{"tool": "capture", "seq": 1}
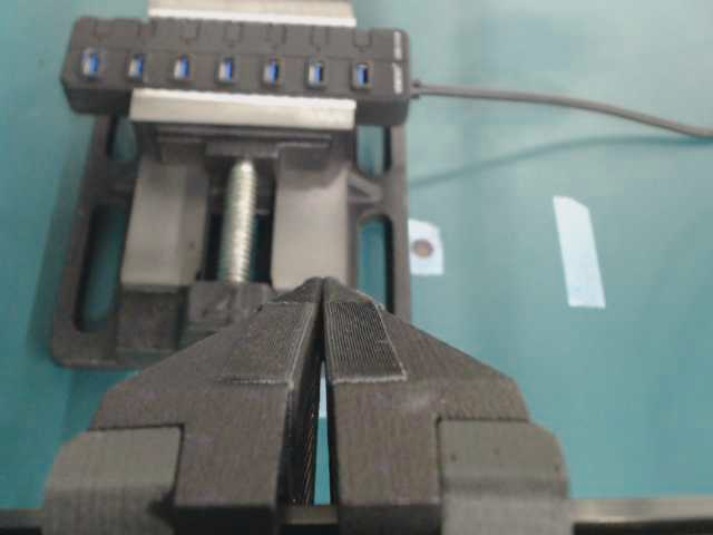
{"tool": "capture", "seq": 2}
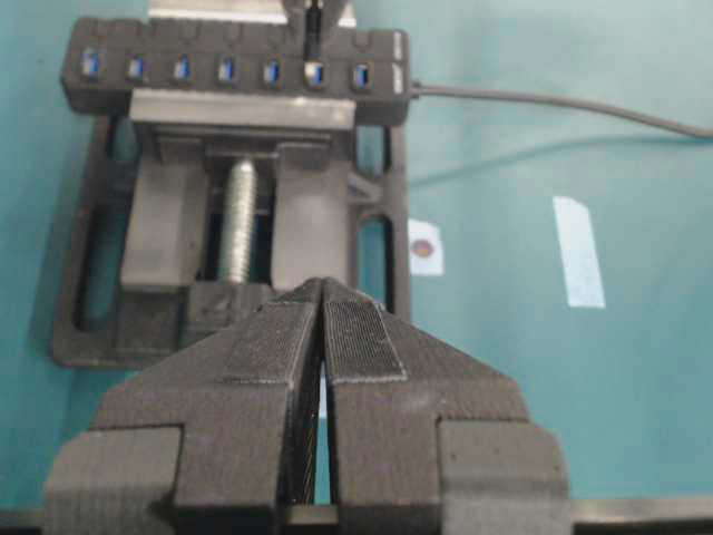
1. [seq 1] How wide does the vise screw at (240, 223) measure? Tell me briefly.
It's about 0.5in across.
